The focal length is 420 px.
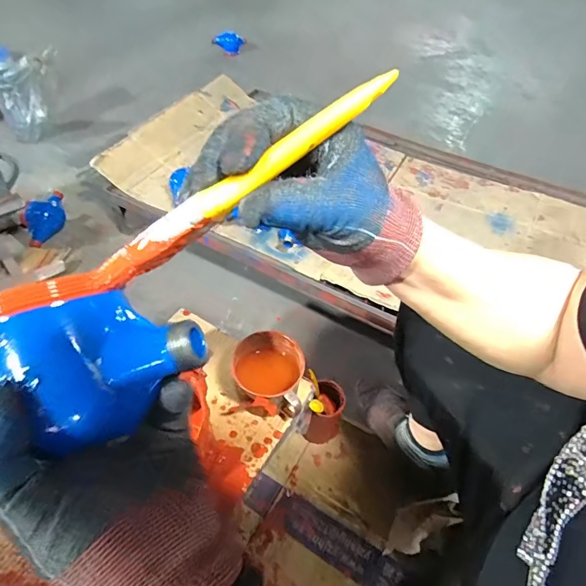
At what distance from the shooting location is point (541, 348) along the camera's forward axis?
0.342 m

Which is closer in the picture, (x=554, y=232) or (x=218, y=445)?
(x=218, y=445)

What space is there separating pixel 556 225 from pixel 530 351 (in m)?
0.927

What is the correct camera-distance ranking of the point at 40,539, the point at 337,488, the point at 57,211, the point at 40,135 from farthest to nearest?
the point at 40,135 > the point at 57,211 > the point at 337,488 > the point at 40,539

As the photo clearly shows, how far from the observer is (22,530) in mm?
168

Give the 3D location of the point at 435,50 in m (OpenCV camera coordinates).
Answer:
(0.776, -1.319, 2.294)

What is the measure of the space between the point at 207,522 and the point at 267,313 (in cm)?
79.9

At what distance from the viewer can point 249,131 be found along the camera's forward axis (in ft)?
0.654

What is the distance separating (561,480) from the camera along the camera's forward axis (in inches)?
9.14

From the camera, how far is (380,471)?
0.774 metres

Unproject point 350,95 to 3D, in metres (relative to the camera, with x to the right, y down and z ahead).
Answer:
(0.028, -0.096, 0.206)

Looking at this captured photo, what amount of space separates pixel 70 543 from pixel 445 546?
683 mm

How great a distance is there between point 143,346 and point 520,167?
8.590ft

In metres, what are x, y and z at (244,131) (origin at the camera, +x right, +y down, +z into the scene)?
(-0.023, -0.076, 0.200)

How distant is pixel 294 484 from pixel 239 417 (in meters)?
0.245

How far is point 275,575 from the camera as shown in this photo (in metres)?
0.662

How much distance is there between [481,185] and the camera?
121.6cm

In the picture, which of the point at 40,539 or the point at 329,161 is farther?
the point at 329,161

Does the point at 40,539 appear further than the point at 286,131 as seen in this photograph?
No

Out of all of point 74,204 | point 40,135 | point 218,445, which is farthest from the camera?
point 40,135

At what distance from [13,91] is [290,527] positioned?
1.491 meters

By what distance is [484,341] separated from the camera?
0.345m

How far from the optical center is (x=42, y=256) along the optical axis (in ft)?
3.636
